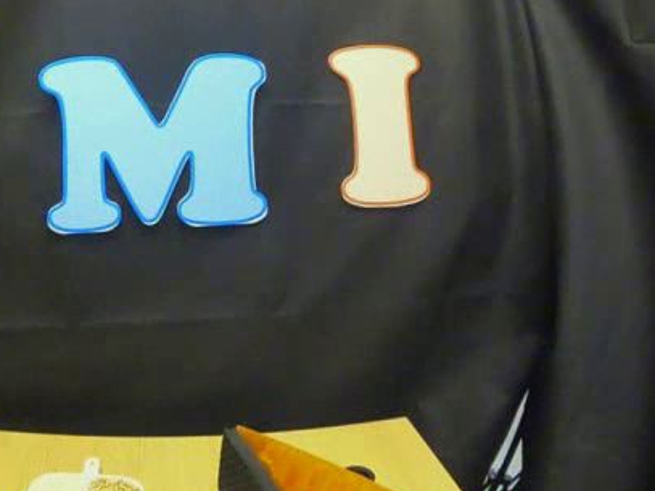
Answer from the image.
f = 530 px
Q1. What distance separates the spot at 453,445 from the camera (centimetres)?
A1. 102.4 centimetres

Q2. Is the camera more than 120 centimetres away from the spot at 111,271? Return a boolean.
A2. false

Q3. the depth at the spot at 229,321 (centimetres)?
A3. 84.4 centimetres

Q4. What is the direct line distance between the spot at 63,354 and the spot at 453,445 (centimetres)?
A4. 81.6 centimetres

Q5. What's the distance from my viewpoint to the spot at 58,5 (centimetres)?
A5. 61.4 centimetres

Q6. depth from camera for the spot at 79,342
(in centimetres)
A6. 74.5 centimetres

